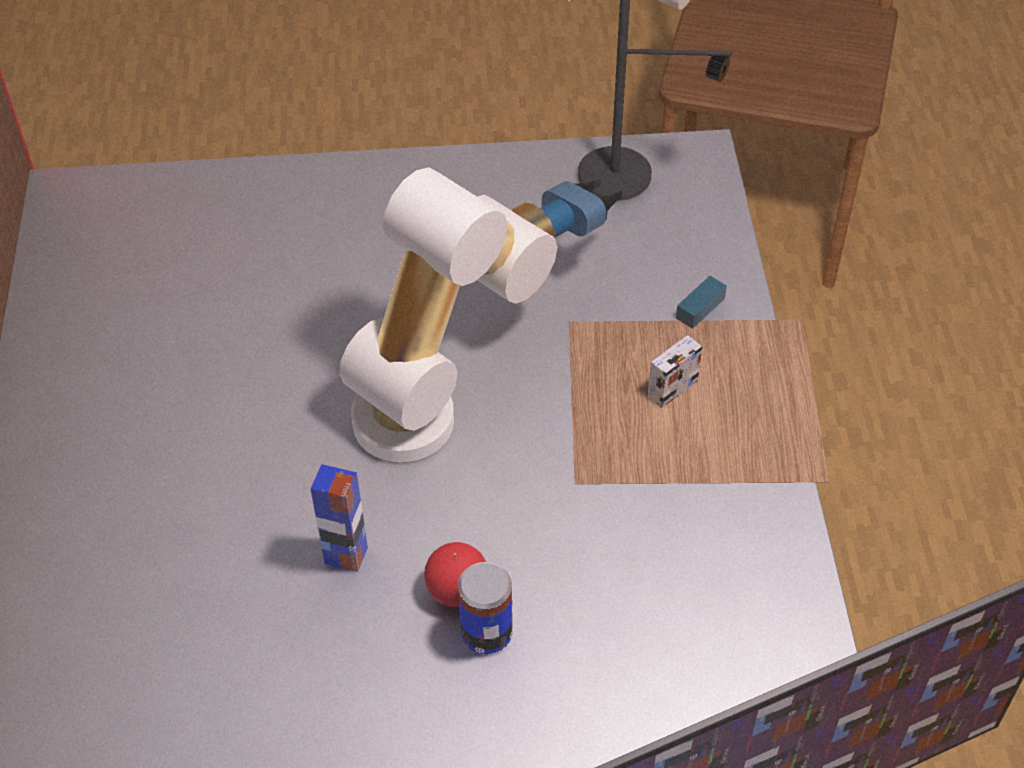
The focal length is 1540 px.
Operator: What's the distance between the gear at (717, 68) and the block at (701, 302)? Answer in m.
Robot: approx. 0.34 meters
Operator: How far off is the box at (339, 517) from the can at (485, 608)? Answer in m.
Robot: approx. 0.23 meters
Operator: how much further is the block at (701, 302) than the point at (357, 501) from the cam
Answer in m.
Robot: approx. 0.33 meters
Operator: Tell me the distance from the camera to the box at (339, 517). Answer in m.
Robot: approx. 1.95 meters
Operator: How far is the can at (485, 608) from where the picture was taken? Answer in m.
Robot: approx. 1.87 meters
